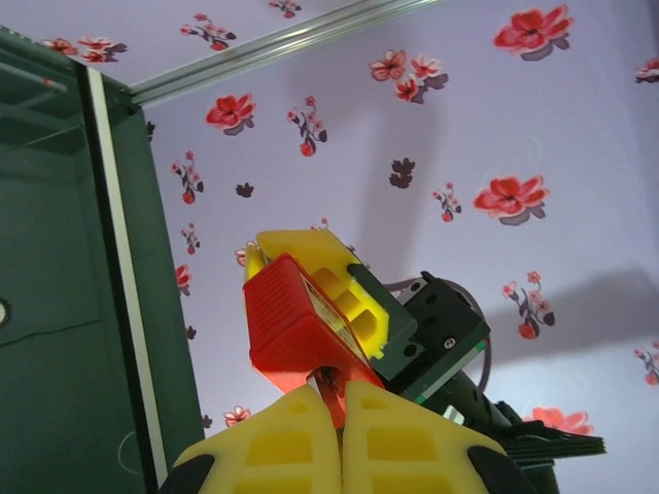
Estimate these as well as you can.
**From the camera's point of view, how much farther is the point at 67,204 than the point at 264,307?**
224.9 centimeters

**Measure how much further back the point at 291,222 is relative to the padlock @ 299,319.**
72.0 centimeters

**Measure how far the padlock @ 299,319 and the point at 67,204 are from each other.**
276.6 centimeters

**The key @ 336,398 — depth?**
8.4 centimeters

